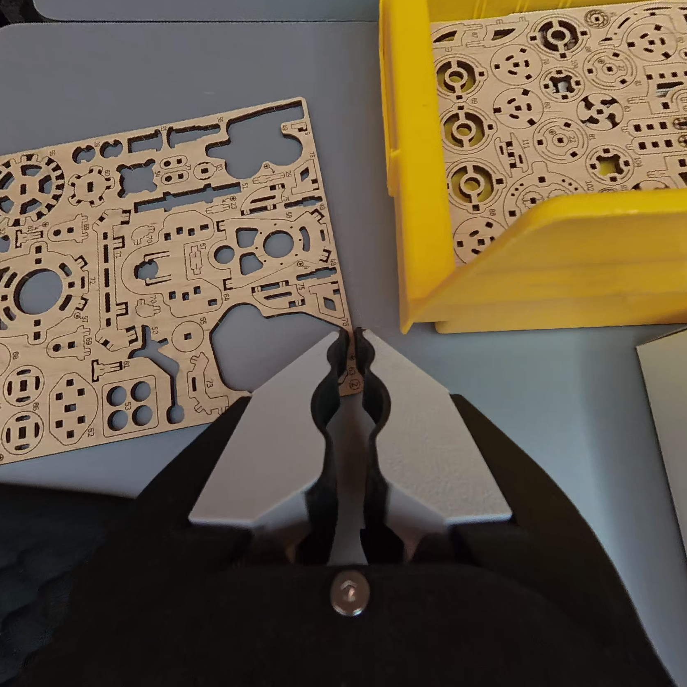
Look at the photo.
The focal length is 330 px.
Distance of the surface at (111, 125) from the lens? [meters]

0.200 m from the camera.

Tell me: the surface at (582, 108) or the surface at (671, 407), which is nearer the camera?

The surface at (671, 407) is nearer.

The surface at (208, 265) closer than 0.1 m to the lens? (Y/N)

N

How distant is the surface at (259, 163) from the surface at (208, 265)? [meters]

Roughly 0.064 m.

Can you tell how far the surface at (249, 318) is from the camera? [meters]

The depth is 0.162 m.

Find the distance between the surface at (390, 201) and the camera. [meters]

It's roughly 0.174 m from the lens.

